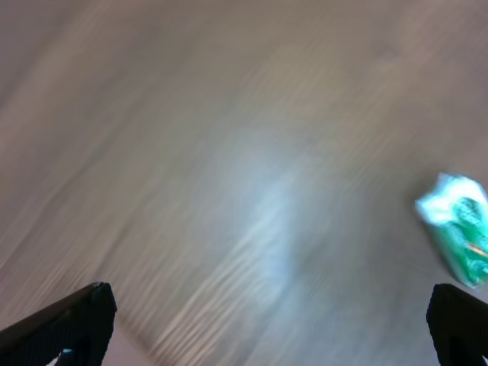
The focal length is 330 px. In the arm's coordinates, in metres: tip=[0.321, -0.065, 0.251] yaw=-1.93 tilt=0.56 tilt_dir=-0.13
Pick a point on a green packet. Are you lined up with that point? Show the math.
Green packet: at (482, 253)
Spot straight below the gripper: (301, 241)
Error right in the image ≈ 0.169 m
Error up in the image ≈ -0.008 m
Image right, in the arm's axes = (cos(yaw), sin(yaw)) = (cos(-1.93), sin(-1.93)) = (-0.352, -0.936)
Image up, in the arm's axes = (-sin(yaw), cos(yaw)) = (0.936, -0.352)
Move = error right · image right + error up · image up = 0.169 · (-0.352, -0.936) + (-0.008) · (0.936, -0.352) = (-0.067, -0.155) m
New position = tip + move = (0.321, -0.065) + (-0.067, -0.155) = (0.254, -0.220) m
Distance to move = √((-0.067)² + (-0.155)²) = 0.169 m
Lined up (within 0.02 m)? 0.169 ≥ 0.02, so no
